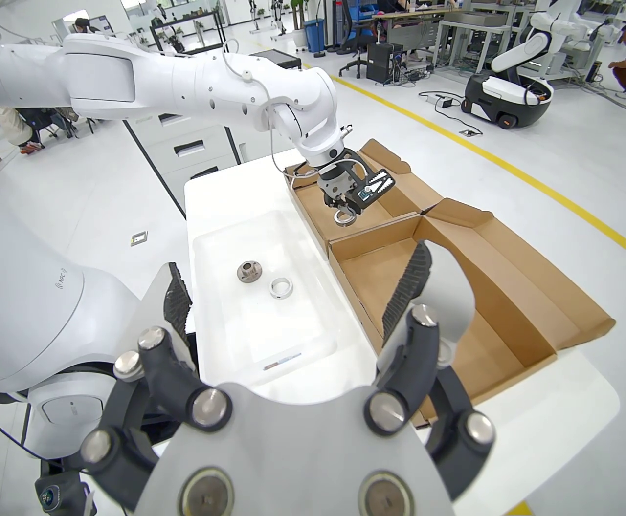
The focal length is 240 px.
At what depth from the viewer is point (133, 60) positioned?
287mm

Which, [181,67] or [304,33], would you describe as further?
[304,33]

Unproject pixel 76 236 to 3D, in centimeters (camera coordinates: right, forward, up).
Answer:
(-179.7, 181.9, 8.5)

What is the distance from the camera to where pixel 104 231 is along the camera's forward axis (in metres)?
1.805

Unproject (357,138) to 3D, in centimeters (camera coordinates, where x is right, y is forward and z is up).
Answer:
(53.2, 225.2, 105.4)

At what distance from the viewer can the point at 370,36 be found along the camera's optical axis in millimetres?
3410

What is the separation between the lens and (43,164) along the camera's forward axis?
3050mm

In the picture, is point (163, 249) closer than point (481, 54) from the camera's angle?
Yes

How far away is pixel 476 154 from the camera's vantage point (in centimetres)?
185.5

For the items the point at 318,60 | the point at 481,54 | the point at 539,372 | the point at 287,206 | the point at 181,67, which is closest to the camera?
the point at 181,67

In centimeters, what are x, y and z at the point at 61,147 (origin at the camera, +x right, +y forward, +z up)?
(-362.6, 337.1, 151.7)

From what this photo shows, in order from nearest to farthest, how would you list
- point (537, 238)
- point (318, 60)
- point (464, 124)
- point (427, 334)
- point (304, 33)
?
point (427, 334)
point (537, 238)
point (464, 124)
point (318, 60)
point (304, 33)

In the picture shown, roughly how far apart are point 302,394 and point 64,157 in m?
4.465

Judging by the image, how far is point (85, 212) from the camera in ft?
6.689

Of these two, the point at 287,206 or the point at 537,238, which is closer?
the point at 287,206

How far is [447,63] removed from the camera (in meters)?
3.400

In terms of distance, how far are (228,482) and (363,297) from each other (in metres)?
0.436

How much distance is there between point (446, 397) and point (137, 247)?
195.7 centimetres

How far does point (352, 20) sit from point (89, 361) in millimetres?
5036

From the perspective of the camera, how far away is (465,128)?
2122 millimetres

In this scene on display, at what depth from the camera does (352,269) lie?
1.647 feet

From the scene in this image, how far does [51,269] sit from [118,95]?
0.919 ft

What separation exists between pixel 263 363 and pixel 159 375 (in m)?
0.374
